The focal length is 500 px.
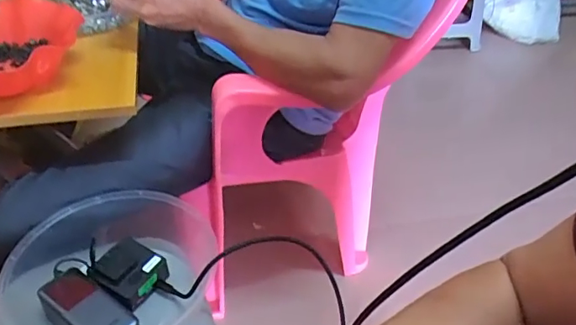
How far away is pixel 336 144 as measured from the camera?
93.9 cm

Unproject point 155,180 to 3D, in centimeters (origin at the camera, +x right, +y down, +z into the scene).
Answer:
(-19.0, 2.6, 71.5)

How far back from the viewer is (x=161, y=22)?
72.0 centimetres

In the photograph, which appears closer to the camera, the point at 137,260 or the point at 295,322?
the point at 137,260

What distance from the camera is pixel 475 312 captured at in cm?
33.2

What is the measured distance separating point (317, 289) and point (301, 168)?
309mm

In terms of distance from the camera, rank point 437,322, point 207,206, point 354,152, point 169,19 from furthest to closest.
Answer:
point 354,152
point 207,206
point 169,19
point 437,322

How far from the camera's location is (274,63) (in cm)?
64.7

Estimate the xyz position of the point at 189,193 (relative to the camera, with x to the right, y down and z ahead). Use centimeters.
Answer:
(-15.5, 4.8, 78.1)

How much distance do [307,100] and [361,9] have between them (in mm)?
137

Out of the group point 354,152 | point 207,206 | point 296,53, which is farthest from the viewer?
point 354,152

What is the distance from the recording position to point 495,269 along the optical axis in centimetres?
37.8

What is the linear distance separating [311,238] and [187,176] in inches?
18.65

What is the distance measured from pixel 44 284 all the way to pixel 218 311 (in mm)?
415

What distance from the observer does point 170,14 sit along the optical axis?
701 millimetres

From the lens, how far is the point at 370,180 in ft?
3.218

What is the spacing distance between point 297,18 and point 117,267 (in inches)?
17.08

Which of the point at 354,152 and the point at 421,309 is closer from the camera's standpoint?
the point at 421,309

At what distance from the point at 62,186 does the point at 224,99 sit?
9.65 inches

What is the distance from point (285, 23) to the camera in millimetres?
758

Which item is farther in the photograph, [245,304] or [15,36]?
[245,304]

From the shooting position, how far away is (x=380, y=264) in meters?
1.302

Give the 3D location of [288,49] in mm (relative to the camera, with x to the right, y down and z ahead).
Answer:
(0, -146, 645)
